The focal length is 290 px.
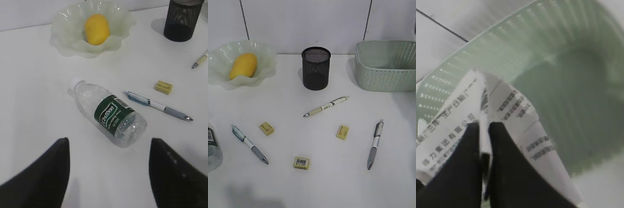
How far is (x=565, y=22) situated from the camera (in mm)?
296

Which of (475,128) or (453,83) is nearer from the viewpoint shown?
(475,128)

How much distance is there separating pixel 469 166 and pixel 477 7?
0.899ft

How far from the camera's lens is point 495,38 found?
30.3 centimetres

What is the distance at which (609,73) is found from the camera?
30.4 centimetres

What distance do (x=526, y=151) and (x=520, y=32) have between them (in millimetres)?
190

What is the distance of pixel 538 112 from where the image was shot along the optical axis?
1.085 feet

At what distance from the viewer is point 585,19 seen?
0.28m

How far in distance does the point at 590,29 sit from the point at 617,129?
9.9 centimetres

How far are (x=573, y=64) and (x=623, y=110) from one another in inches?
2.69

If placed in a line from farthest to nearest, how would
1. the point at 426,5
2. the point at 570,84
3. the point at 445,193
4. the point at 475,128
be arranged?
the point at 570,84 → the point at 426,5 → the point at 475,128 → the point at 445,193

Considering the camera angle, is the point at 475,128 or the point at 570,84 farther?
the point at 570,84

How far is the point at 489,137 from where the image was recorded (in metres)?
0.10

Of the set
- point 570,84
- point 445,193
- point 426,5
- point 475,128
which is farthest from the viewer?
point 570,84

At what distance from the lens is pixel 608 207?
28.9 cm

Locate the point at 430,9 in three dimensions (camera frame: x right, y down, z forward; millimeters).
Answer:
(-93, -99, 298)

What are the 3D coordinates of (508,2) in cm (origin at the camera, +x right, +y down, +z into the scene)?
(-1.3, -11.9, 34.0)

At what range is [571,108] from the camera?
31.5 centimetres

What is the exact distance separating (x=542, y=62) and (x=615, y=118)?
0.10 meters

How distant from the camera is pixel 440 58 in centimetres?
39.0

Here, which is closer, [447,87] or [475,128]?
[475,128]

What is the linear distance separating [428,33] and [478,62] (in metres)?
0.07

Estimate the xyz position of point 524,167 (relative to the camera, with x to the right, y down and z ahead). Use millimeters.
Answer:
(1, 18, 87)
